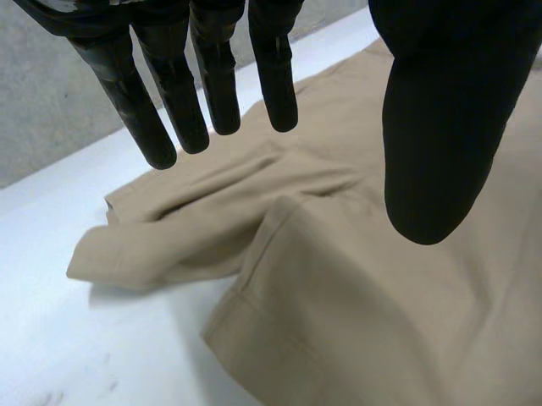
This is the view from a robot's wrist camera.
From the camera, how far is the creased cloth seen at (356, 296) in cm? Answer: 16.3 cm
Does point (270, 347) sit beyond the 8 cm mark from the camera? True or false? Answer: True
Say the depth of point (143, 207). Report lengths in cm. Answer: 31.2 cm
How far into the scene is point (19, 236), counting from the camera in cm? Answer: 43.1 cm
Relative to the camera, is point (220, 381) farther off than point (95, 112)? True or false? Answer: False
